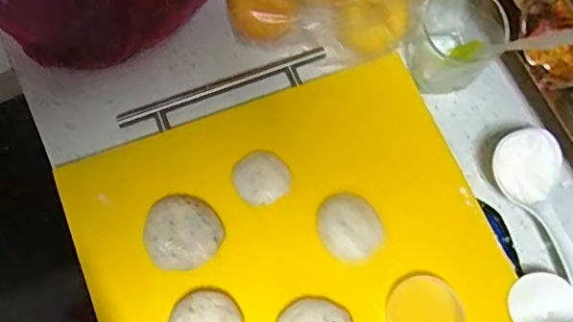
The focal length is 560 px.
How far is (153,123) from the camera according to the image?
1.641 ft

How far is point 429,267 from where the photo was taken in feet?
1.514

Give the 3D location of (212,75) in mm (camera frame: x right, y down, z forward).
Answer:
(-71, -82, 539)

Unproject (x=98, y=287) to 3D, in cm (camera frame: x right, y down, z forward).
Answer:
(-14.8, 9.9, 43.7)

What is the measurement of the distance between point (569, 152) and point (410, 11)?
186mm

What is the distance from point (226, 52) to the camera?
21.14 inches

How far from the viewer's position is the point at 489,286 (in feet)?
1.515

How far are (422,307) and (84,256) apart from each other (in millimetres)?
270

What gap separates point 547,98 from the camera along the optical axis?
50.0cm

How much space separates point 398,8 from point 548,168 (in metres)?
0.193

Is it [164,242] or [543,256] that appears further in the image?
[543,256]

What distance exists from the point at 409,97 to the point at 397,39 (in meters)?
0.059

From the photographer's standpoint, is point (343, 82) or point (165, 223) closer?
point (165, 223)

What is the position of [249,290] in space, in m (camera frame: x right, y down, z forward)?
(-0.030, 0.103, 0.445)

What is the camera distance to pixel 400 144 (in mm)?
498

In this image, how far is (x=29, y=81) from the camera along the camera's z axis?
0.528 meters

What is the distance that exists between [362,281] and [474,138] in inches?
7.02

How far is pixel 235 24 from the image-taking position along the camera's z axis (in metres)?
0.530

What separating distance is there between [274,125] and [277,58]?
76 mm

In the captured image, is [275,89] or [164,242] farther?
[275,89]

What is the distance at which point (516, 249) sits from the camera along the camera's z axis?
493mm
